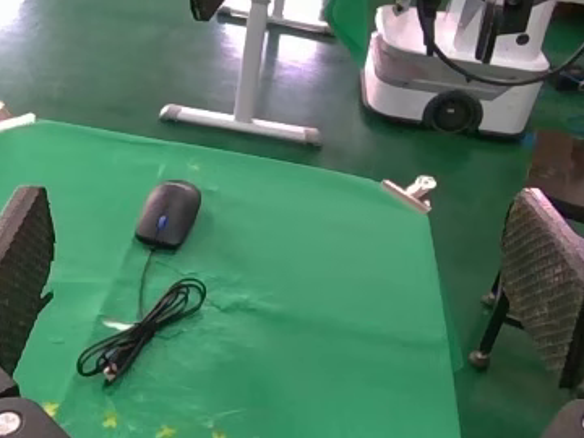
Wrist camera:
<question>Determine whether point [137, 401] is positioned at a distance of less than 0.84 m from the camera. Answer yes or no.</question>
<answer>yes</answer>
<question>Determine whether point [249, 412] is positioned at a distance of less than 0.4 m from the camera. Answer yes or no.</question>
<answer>no</answer>
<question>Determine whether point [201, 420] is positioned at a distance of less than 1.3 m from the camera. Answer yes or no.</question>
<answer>yes</answer>
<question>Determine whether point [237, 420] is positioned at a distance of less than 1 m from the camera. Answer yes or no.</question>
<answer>yes</answer>
